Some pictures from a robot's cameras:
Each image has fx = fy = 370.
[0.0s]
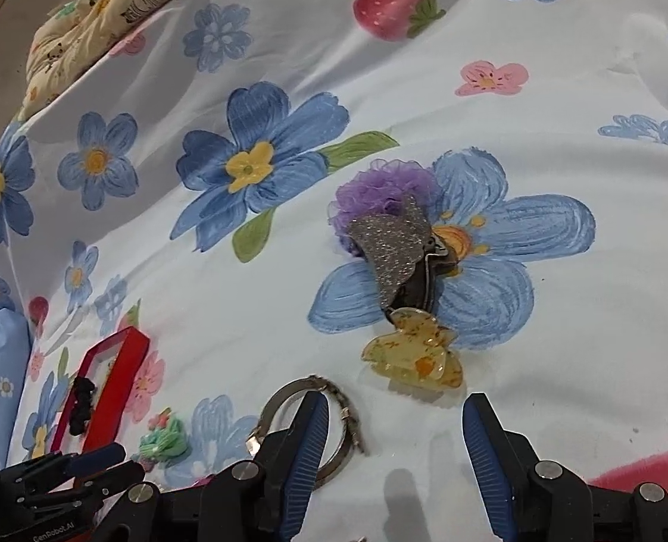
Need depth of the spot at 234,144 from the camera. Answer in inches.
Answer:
Relative to the camera, the spot at 234,144 sits at a depth of 19.6 in.
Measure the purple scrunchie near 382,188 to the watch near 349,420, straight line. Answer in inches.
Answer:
The vector from the purple scrunchie near 382,188 to the watch near 349,420 has a length of 6.1 in.
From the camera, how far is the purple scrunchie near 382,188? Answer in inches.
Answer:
Judging by eye, the purple scrunchie near 382,188 is 9.8 in from the camera.
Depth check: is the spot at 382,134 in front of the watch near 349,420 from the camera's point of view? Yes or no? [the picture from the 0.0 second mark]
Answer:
no
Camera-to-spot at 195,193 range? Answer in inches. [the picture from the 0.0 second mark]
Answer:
The spot at 195,193 appears at a camera distance of 20.0 in.
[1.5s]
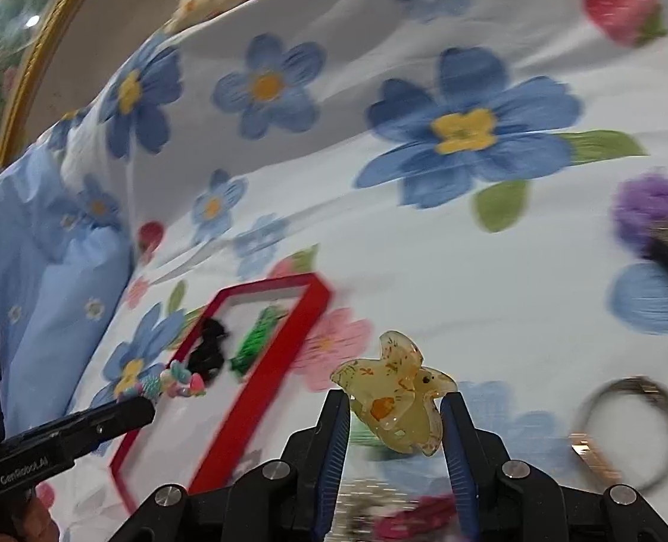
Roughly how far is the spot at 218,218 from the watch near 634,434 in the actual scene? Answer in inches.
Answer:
Going straight from the spot at 218,218 to the watch near 634,434 covers 24.1 in.
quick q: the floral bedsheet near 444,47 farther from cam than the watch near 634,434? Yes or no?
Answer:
yes
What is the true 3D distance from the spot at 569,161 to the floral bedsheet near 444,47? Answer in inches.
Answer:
The estimated distance from the floral bedsheet near 444,47 to the spot at 569,161 is 9.4 in.
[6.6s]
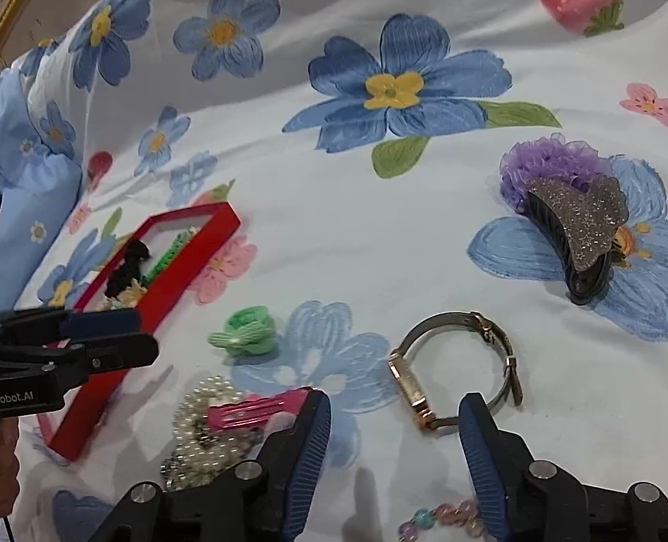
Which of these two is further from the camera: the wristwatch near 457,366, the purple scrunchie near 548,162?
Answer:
Between the wristwatch near 457,366 and the purple scrunchie near 548,162, the greater distance from the camera belongs to the purple scrunchie.
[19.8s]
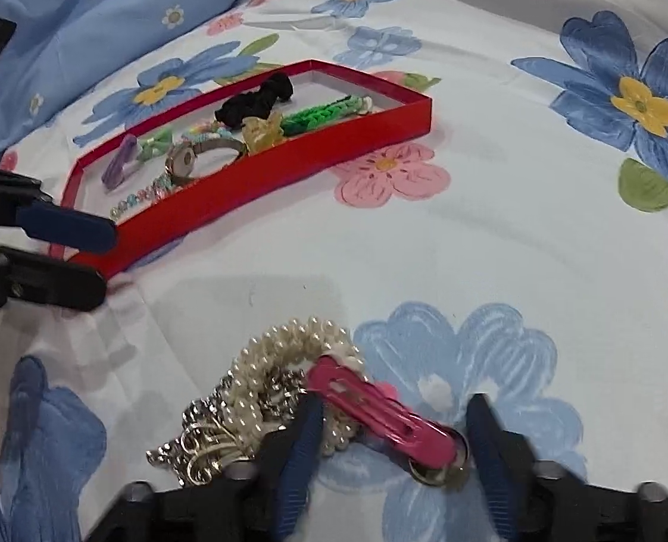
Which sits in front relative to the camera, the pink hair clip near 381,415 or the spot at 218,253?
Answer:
Between the pink hair clip near 381,415 and the spot at 218,253, the one that comes first in depth is the pink hair clip near 381,415.
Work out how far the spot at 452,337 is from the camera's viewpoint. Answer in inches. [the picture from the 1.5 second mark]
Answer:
The spot at 452,337 lies at roughly 9.0 in from the camera.
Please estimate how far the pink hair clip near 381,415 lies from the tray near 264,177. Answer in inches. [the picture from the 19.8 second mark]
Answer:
From the pink hair clip near 381,415 to the tray near 264,177 it is 6.3 in.
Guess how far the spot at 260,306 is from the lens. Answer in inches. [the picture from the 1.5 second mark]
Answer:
The distance from the camera to the spot at 260,306 is 16.3 in.
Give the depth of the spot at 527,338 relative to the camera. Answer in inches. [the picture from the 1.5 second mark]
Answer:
The spot at 527,338 lies at roughly 7.6 in from the camera.
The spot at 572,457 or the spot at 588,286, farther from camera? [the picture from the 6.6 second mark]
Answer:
Of the spot at 572,457 and the spot at 588,286, the more distant from the viewpoint is the spot at 588,286.
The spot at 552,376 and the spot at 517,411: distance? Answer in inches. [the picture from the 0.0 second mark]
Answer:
A string stretched from the spot at 552,376 to the spot at 517,411 would measure 0.9 in.
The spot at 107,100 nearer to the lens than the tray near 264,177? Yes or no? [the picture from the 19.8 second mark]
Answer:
no
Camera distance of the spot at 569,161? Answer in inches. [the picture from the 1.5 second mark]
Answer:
The spot at 569,161 is at a depth of 11.1 in.
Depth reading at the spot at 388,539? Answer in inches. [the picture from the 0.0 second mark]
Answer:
The estimated depth of the spot at 388,539 from the camera is 4.8 in.
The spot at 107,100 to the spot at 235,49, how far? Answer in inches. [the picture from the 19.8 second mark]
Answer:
The direct distance between the spot at 107,100 and the spot at 235,49 works out to 8.8 in.
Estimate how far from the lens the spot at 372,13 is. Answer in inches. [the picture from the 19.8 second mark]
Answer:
Judging by eye, the spot at 372,13 is 16.6 in from the camera.
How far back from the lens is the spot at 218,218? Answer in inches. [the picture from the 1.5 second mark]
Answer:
The scene depth at the spot at 218,218 is 23.7 in.
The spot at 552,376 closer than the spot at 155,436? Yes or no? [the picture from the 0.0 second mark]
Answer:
yes
